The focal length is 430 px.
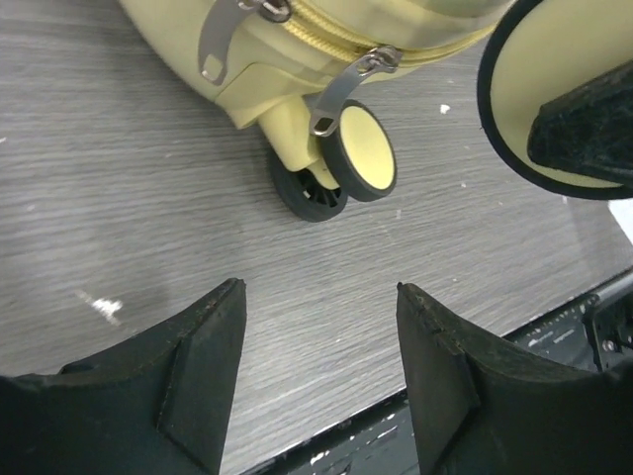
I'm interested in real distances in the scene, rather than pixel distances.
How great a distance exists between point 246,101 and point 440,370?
0.463ft

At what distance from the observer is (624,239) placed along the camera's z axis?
0.486m

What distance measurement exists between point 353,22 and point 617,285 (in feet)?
1.535

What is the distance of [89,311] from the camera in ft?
0.627

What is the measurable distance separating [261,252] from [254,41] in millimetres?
118

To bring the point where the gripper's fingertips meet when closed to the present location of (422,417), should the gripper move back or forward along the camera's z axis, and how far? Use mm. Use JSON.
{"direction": "back", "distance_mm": 42}

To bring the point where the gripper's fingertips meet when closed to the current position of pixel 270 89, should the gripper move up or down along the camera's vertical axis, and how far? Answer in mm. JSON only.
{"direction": "up", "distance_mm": 80}

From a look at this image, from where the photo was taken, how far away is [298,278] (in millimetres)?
249

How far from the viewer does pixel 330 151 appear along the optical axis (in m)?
0.206

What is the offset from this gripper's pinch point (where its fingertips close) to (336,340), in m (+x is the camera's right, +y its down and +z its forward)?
(0.011, 0.044, 0.110)

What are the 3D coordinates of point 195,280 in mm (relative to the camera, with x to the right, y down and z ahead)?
(-61, 22, 218)

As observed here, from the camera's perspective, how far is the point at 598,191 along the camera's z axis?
4.13 inches

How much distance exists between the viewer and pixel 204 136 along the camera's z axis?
0.229 metres

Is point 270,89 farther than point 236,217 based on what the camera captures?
No

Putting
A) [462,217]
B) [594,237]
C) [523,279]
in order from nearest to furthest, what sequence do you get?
1. [462,217]
2. [523,279]
3. [594,237]

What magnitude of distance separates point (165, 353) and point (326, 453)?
0.641 ft

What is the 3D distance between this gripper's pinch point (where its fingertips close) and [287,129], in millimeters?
86

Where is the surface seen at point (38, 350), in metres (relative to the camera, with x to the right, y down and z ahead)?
(-0.116, 0.047, 0.179)

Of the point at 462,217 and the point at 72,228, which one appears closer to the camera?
the point at 72,228

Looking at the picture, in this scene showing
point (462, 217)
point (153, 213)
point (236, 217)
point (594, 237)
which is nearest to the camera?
point (153, 213)

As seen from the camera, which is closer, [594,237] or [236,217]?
[236,217]

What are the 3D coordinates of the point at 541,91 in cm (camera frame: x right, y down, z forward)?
(5.1, -3.3, 9.4)

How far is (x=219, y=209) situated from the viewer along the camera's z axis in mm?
229

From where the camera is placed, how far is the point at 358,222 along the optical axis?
0.278 meters

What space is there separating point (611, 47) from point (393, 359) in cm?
23.1

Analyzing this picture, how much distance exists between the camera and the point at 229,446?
0.713ft
